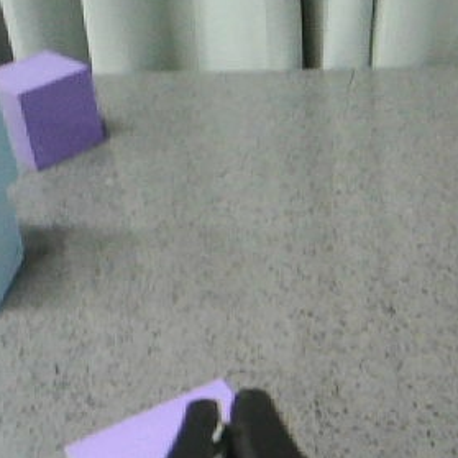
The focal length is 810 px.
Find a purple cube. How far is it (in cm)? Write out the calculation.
Location: (46, 91)
Opposite edges: (35, 55), (66, 159)
Size in the image = √((66 - 35)² + (159 - 55)²) = 109 px
True size ≈ 8.1 cm
Distance from the camera = focal length × true size / size in the image = 810 × 8.1 / 109 = 60.2 cm
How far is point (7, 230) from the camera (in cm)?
46.7
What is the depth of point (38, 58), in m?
0.609
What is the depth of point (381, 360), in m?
0.383
